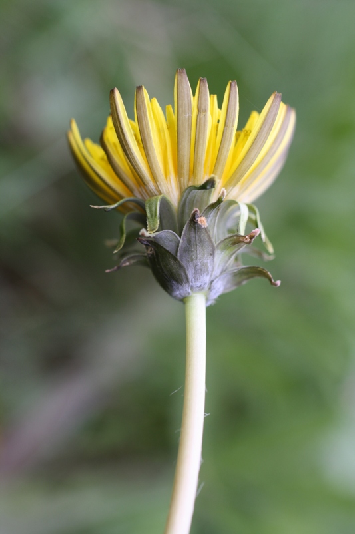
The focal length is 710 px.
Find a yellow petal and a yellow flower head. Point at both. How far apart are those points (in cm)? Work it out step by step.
Yellow petal: at (183, 125), depth ~ 9.8 cm
Yellow flower head: at (188, 183), depth ~ 10.3 cm
Difference across the image ~ 0.8 cm
Depth difference = 10.3 - 9.8 = 0.5 cm
Total distance = sqrt(difference across the image**2 + depth difference**2) = sqrt(0.8**2 + 0.5**2) = 0.9 cm
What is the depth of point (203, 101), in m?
0.10
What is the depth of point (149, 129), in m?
0.10
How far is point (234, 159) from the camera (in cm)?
10.3
